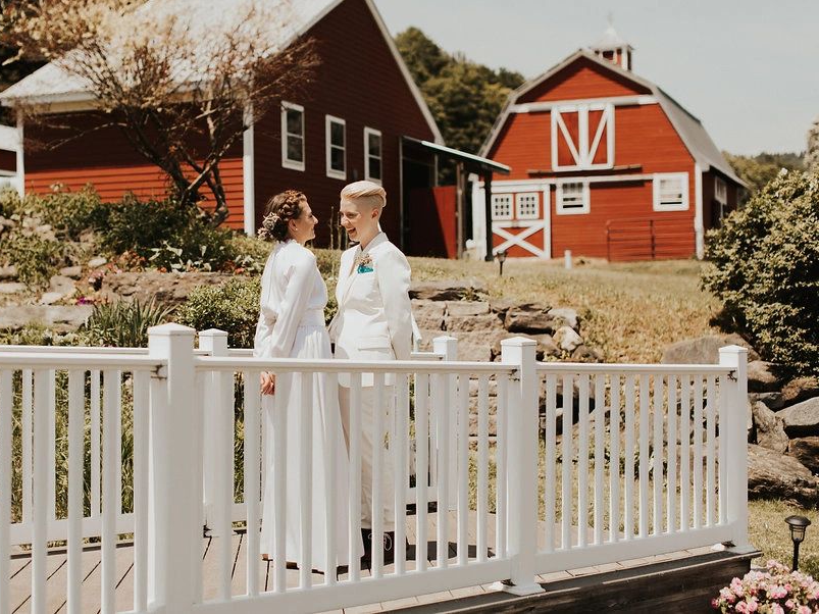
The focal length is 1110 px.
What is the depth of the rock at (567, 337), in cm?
1227.3
